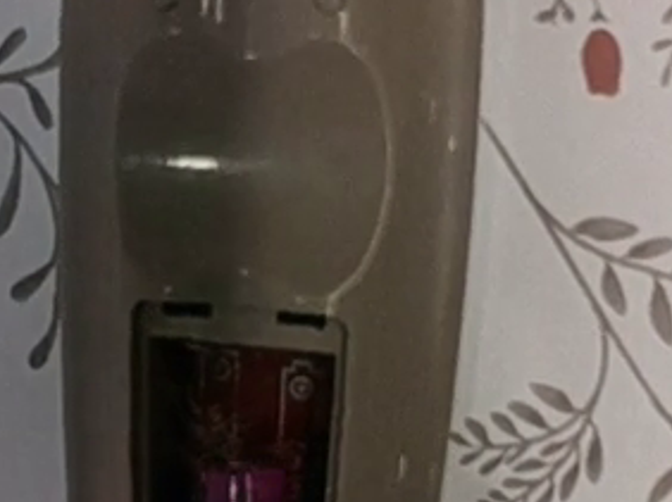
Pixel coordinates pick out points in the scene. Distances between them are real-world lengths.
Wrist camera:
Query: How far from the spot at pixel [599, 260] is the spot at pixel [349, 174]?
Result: I'd say 4.0 centimeters.
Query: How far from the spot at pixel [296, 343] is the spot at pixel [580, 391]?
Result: I'd say 4.4 centimeters.
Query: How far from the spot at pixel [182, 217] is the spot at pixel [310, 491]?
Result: I'd say 3.4 centimeters.
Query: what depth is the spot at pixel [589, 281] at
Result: Looks like 10.4 centimeters.
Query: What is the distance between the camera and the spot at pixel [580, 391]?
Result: Around 10.7 centimeters.
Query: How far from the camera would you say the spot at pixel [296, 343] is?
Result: The spot at pixel [296, 343] sits about 8.7 centimeters away.
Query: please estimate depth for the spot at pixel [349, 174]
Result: The depth is 8.3 centimeters.
